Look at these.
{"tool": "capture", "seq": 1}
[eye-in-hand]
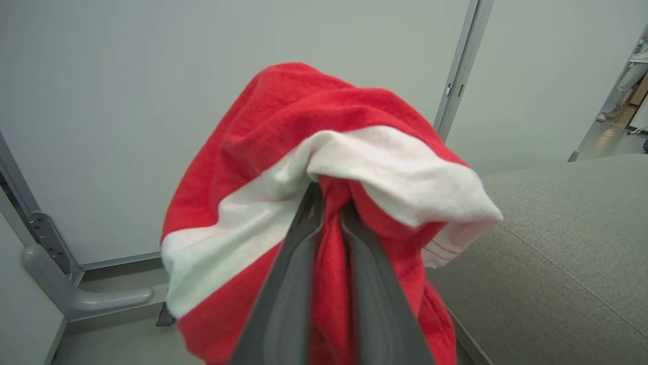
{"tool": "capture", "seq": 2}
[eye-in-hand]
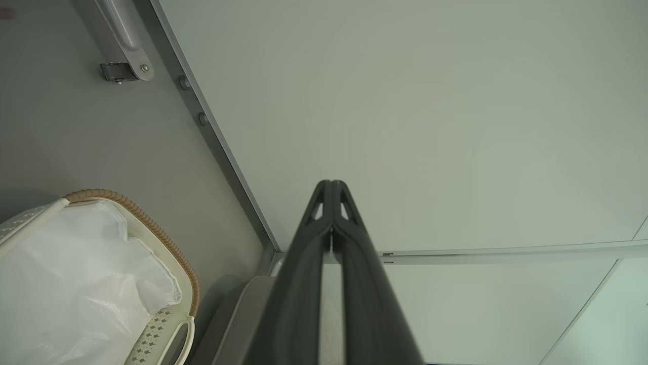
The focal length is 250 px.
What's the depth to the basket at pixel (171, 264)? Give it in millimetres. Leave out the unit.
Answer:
422
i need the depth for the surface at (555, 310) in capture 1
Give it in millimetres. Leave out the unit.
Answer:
331
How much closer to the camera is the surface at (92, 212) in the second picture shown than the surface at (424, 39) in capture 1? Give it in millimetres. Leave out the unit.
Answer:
282
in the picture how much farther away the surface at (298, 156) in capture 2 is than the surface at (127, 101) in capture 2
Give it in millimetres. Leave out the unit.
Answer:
175
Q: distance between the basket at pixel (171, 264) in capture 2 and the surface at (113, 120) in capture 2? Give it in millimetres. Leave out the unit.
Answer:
304
